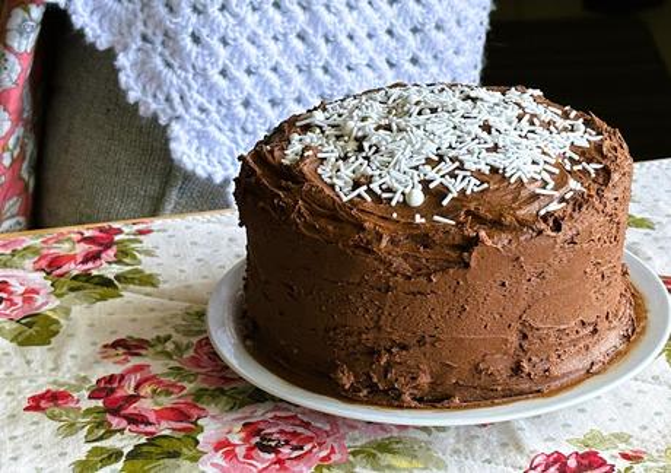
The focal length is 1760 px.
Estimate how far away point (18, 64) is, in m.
1.317
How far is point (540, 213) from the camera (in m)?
0.951
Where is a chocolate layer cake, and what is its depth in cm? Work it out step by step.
Pixel: (439, 245)
Edge pixels: (250, 243), (620, 245)
Apparent span = sqrt((620 - 250)^2 + (245 - 243)^2) = 370 px
True span: about 20.5 cm
Distance from the camera = focal length * true span / apparent span = 1760 * 20.5 / 370 = 97.5 cm
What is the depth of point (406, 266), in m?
0.944
